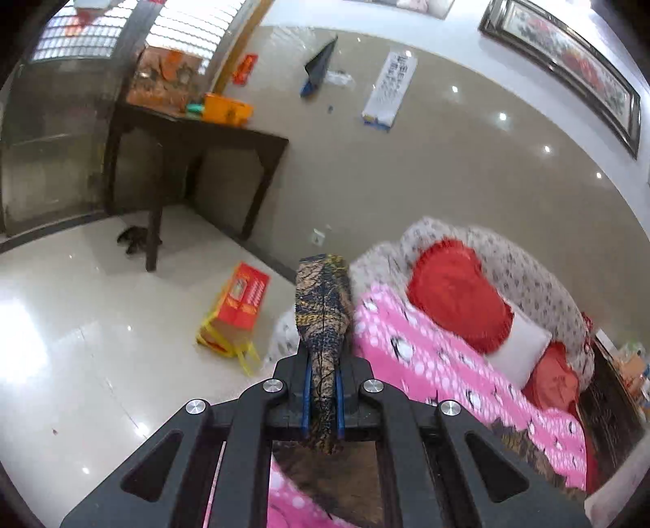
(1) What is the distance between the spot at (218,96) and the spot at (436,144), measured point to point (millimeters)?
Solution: 1159 millimeters
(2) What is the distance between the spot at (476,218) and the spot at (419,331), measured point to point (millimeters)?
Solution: 961 millimeters
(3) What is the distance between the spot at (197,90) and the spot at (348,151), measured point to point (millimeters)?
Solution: 1299 millimeters
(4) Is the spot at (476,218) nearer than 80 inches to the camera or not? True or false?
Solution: true
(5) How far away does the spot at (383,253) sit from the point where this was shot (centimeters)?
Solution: 110.5 centimeters
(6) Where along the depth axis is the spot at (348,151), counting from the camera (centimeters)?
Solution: 132.3 centimeters
